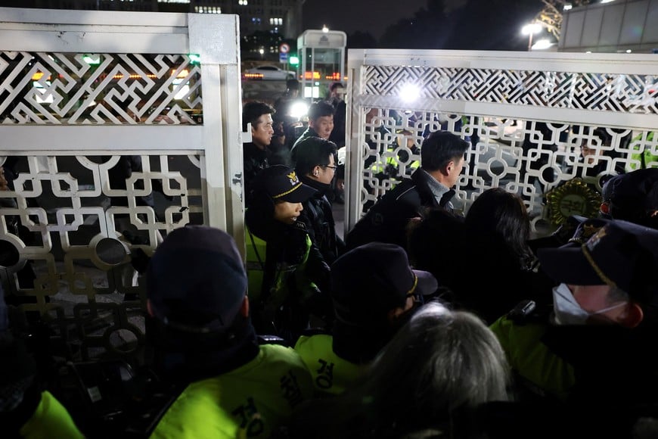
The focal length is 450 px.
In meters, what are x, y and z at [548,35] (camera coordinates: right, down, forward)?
(10.17, -8.52, 20.80)

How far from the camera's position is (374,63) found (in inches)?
173

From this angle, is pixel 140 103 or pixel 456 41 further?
pixel 456 41

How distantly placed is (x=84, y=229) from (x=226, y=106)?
4.69 metres

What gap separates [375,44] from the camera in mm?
44906

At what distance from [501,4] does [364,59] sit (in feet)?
98.3

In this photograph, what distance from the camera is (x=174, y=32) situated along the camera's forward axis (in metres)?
2.16

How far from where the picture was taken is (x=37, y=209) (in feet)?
7.72

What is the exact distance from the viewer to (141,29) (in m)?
2.15

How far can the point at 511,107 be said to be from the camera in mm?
3881

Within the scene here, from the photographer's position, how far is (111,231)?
8.13 feet

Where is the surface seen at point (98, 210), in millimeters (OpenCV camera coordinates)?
(-1242, -51, 2424)

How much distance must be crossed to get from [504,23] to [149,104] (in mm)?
32137

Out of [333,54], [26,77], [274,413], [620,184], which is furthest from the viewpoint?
[333,54]

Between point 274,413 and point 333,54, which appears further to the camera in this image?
point 333,54

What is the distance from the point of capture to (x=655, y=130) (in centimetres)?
339

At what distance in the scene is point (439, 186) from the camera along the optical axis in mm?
3375

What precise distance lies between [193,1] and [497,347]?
79.3m

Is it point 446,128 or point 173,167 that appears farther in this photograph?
point 173,167

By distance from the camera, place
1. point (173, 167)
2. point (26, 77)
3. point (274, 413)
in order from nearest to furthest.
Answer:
point (274, 413), point (26, 77), point (173, 167)

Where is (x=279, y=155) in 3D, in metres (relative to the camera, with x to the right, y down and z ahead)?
(-0.64, -0.83, 5.84)

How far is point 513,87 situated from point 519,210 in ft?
6.14

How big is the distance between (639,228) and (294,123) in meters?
6.76
